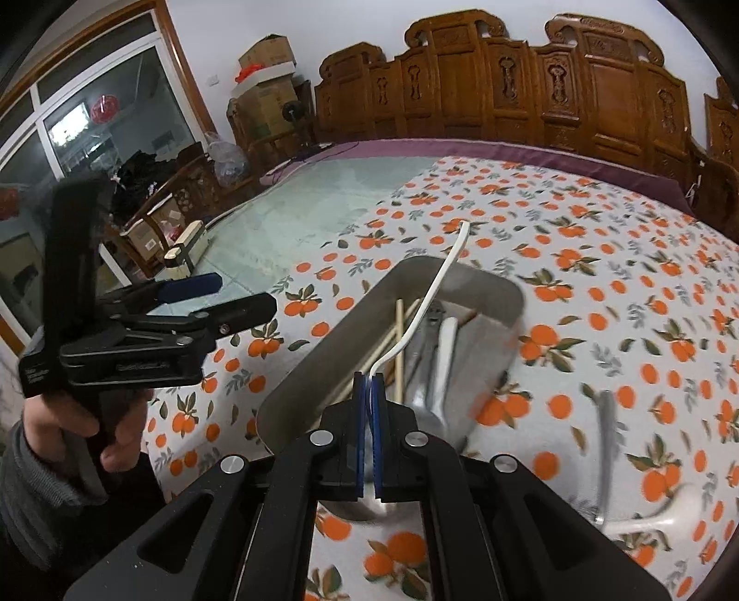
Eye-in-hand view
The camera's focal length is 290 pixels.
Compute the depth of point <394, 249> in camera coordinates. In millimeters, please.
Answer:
370 millimeters.
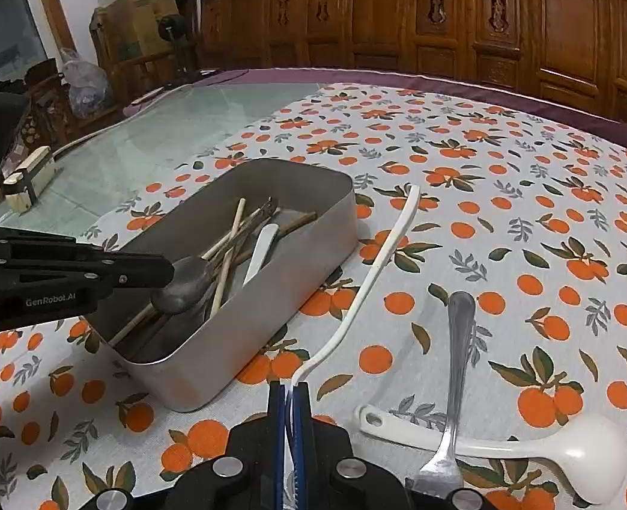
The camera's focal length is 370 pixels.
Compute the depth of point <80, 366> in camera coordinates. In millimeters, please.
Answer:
238 millimeters.
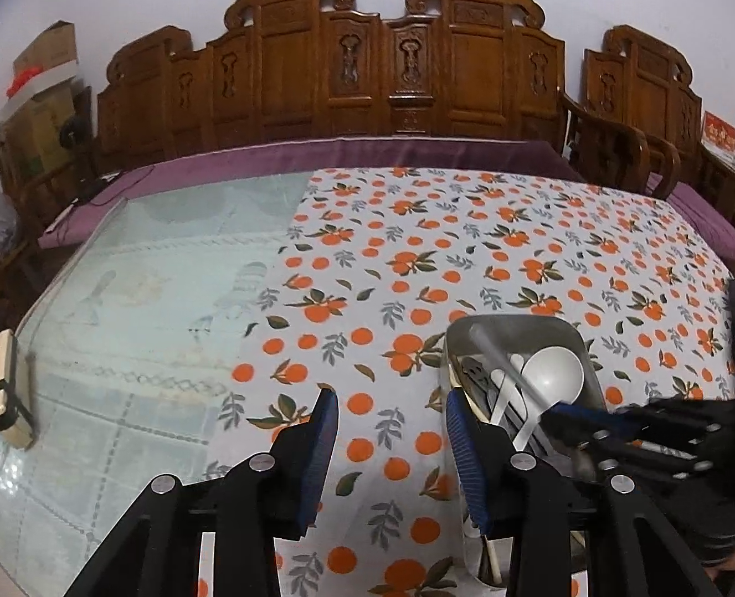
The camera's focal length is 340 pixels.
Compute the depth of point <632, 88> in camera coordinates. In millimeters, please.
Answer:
880 millimeters.
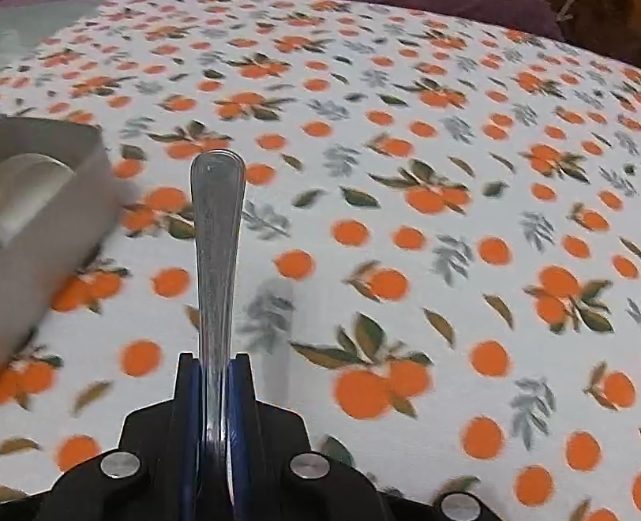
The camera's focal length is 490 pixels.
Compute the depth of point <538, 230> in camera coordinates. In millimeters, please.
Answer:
291 millimeters.
